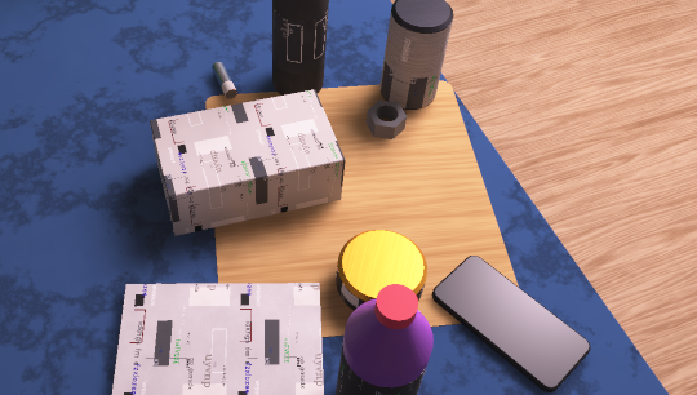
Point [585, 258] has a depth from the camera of 172.9 centimetres.
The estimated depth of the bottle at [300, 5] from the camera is 81.4 centimetres.
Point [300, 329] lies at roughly 72.7 centimetres from the camera.
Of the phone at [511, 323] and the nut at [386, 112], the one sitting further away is the nut.
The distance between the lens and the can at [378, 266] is 74.7 centimetres.
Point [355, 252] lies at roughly 75.4 centimetres from the camera.
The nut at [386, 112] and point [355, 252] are 21.5 centimetres apart.
